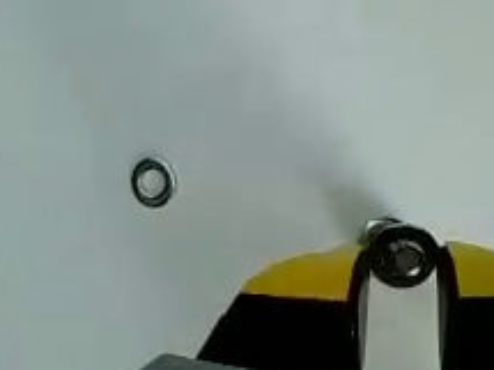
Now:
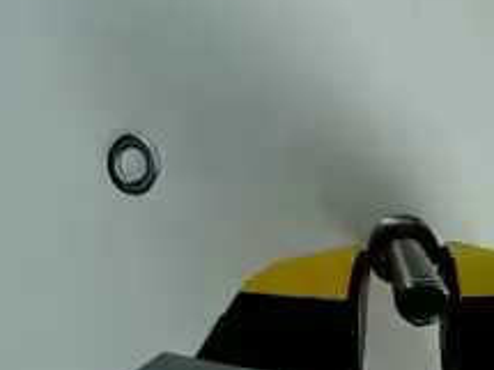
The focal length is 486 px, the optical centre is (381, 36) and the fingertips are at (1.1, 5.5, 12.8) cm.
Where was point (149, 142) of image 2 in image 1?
[168, 165]
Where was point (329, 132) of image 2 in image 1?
[321, 154]
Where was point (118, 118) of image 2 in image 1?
[137, 144]
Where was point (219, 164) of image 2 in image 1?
[227, 181]
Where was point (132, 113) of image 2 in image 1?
[150, 138]
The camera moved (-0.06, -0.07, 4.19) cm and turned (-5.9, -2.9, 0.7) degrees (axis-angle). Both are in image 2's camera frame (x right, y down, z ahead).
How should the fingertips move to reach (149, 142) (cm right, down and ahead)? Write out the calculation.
Match in image 1: (168, 165)
Lens distortion: large, but it has little effect on this depth
Without the rotation = (168, 165) rotated by (5.9, 2.9, -0.7) degrees = (202, 113)
Shift in x = 202 − 149 = 53 px
Pixels from centre = 202 − 381 = -179 px
Depth = (focal length × move right − pixels from centre × move ahead) ÷ shift = (486 × (-0.06) − (-179) × 4.19) ÷ 53 = (-29.16 − (-750.01)) ÷ 53 = 720.85 ÷ 53 = 13.6 cm
Right of the camera ≈ -7.2 cm
Down from the camera ≈ 3.3 cm
From the fingertips = (right, down, depth) − fingertips = (-7.2, 3.3, 13.6) − (1.1, 5.5, 12.8) = (-8.3, -2.2, 0.8) cm
Is that point where the fingertips would close? no
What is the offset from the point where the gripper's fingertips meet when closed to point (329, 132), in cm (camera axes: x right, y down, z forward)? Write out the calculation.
Match in image 1: (321, 154)
Lens distortion: too large to triangulate
Depth ≈ 14.3 cm
Right of the camera = (x − centre x) × depth ÷ focal length = (329 − 381) × 14.3 ÷ 486 = -1.5 cm
Down from the camera = (y − centre y) × depth ÷ focal length = (132 − 36) × 14.3 ÷ 486 = 2.8 cm
From the fingertips = (right, down, depth) − fingertips = (-1.5, 2.8, 14.3) − (1.1, 5.5, 12.8) = (-2.6, -2.7, 1.5) cm
Is that point where the fingertips would close? no
